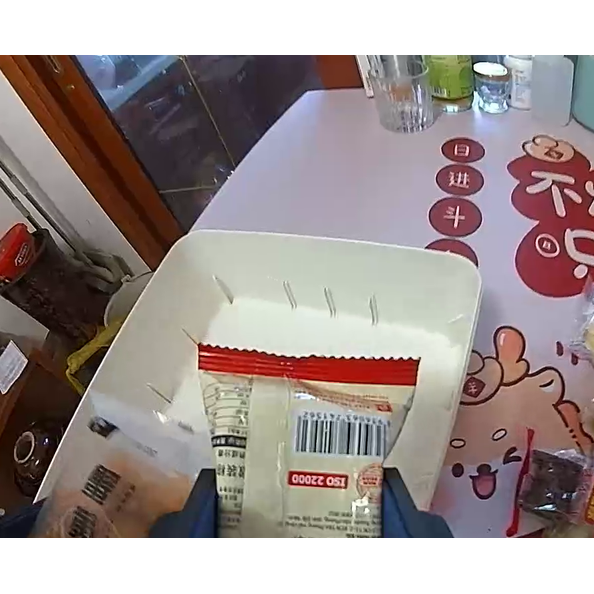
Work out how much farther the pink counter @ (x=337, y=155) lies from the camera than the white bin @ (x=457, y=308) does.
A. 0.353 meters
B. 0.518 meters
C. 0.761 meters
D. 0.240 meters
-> D
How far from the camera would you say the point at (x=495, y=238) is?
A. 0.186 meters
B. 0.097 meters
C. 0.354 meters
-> C
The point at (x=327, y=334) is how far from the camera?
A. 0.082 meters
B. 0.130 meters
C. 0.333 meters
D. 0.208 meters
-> C
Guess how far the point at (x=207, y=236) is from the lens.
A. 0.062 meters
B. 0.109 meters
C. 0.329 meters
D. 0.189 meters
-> C
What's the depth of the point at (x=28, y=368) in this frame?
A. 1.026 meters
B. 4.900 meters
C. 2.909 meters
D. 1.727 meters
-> A
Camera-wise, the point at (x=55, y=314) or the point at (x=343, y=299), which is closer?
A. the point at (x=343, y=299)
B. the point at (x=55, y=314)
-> A
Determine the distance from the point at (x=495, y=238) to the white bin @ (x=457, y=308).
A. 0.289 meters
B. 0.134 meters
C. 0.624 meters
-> B
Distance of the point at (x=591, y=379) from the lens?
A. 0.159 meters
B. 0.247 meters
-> B
